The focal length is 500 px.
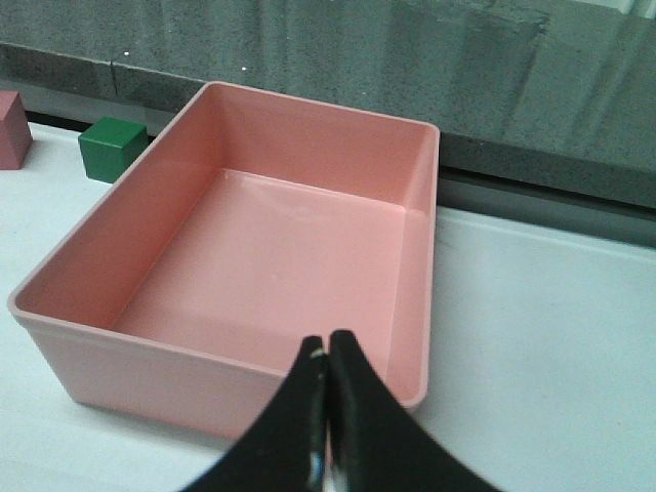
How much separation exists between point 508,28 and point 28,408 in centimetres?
79.5

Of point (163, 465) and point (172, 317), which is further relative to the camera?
point (172, 317)

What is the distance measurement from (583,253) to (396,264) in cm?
21.4

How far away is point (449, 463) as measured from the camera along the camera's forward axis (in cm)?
6.6

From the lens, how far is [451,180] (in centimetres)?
55.5

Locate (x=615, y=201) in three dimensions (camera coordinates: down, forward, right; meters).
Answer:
(-0.035, 0.541, 0.309)

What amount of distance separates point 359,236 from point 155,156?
0.693ft

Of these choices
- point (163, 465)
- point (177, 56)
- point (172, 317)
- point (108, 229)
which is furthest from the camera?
point (177, 56)

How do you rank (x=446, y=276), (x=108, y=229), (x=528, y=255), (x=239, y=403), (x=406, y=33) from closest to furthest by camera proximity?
(x=239, y=403) < (x=108, y=229) < (x=446, y=276) < (x=528, y=255) < (x=406, y=33)

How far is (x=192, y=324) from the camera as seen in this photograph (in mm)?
407

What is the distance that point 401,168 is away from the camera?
1.748 feet

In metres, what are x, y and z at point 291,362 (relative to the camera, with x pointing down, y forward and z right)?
(0.099, 0.392, -0.026)

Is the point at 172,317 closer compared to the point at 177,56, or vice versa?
the point at 172,317

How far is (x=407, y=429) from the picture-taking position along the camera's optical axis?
7.5 centimetres

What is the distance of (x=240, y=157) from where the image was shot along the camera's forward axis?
560 millimetres

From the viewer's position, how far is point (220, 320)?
1.357 ft

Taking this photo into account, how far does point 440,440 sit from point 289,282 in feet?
0.589

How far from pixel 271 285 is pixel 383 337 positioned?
0.358 ft

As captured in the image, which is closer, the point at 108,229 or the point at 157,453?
the point at 157,453

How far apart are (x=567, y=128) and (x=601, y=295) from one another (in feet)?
0.596

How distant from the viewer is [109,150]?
19.99 inches

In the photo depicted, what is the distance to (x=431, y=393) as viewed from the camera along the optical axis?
1.282ft

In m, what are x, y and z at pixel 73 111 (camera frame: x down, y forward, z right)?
(-0.140, 0.581, -0.287)
